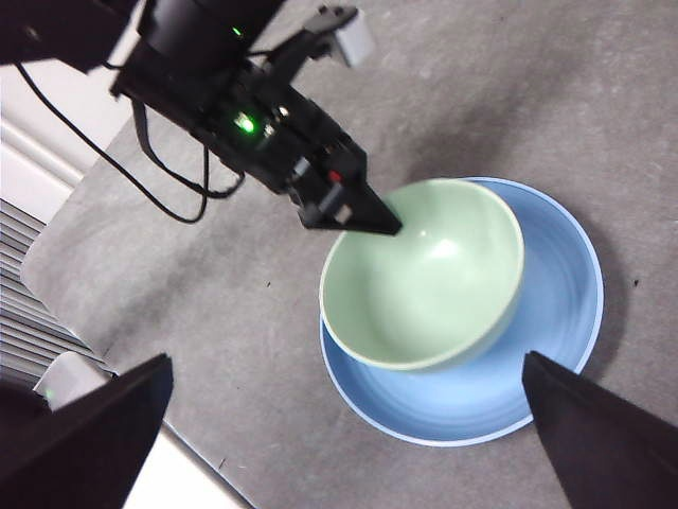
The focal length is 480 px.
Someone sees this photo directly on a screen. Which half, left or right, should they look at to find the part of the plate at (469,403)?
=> right
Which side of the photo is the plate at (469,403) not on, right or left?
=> left
